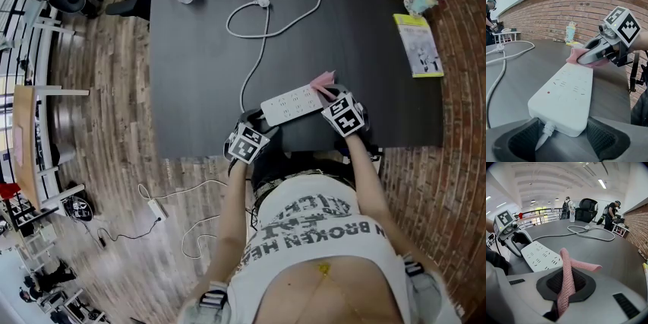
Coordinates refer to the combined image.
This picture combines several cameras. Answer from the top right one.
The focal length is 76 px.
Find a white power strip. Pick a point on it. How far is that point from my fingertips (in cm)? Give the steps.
Where the fingertips would meet: at (567, 116), depth ~ 11.0 cm
White power strip: at (565, 96), depth ~ 11.9 cm
Forward = object depth - fingertip depth = 11.9 - 11.0 = 0.9 cm
Right of the fingertips ~ -0.4 cm
Down from the fingertips ~ -2.9 cm
Straight-line distance = sqrt(forward**2 + right**2 + down**2) = sqrt(0.9**2 + (-0.4)**2 + (-2.9)**2) = 3.1 cm
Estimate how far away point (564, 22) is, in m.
0.797
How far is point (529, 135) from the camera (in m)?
0.065
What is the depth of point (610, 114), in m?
0.139
